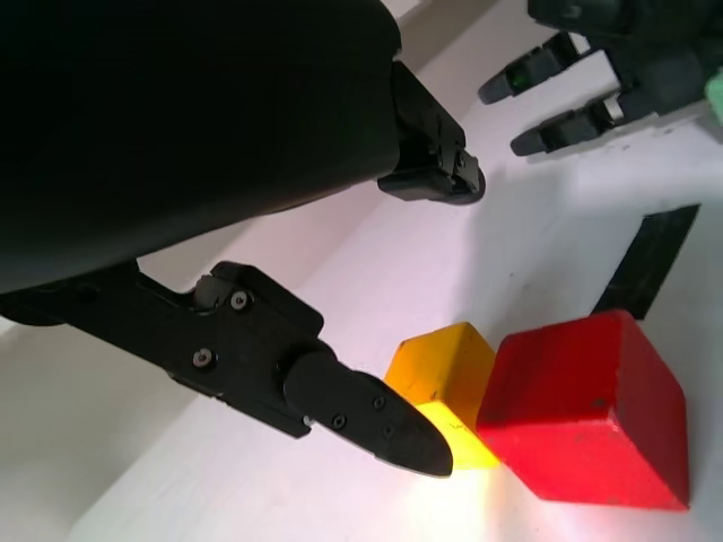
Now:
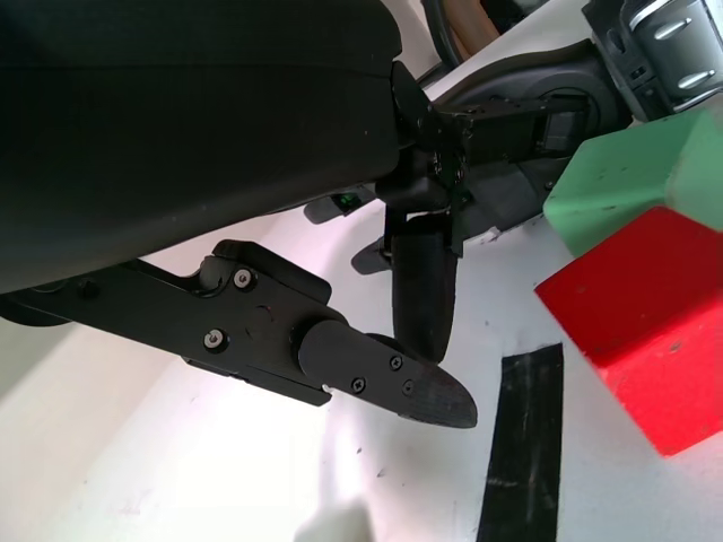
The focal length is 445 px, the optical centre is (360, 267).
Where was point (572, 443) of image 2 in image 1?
[682, 265]
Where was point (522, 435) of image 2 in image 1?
[643, 261]
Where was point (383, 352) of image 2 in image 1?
moved
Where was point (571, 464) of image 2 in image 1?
[676, 276]
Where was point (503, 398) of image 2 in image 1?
[635, 240]
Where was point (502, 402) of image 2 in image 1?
[633, 243]
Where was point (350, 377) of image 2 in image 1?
moved
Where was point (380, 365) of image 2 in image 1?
moved
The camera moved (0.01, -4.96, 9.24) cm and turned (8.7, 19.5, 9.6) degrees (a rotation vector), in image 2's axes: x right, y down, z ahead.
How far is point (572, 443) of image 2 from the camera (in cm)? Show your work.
Same point in image 1: (682, 265)
Lens distortion: small
Corrected for the turn = (682, 265) rotated by (-8.7, -19.5, -9.6) degrees = (493, 294)
Parallax in y = 294 − 443 = -149 px
Pixels from centre = 294 − 267 = 27 px
Depth = (focal length × move down − pixels from centre × move ahead) ÷ parallax = (445 × (-4.96) − 27 × 9.24) ÷ (-149) = (-2207.2 − 249.48) ÷ (-149) = -2456.68 ÷ (-149) = 16.5 cm
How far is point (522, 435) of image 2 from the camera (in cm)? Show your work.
Same point in image 1: (643, 261)
Lens distortion: small
Corrected for the turn = (643, 261) rotated by (-8.7, -19.5, -9.6) degrees = (464, 296)
Parallax in y = 296 − 435 = -139 px
Pixels from centre = 296 − 267 = 29 px
Depth = (focal length × move down − pixels from centre × move ahead) ÷ parallax = (445 × (-4.96) − 29 × 9.24) ÷ (-139) = (-2207.2 − 267.96) ÷ (-139) = -2475.16 ÷ (-139) = 17.8 cm
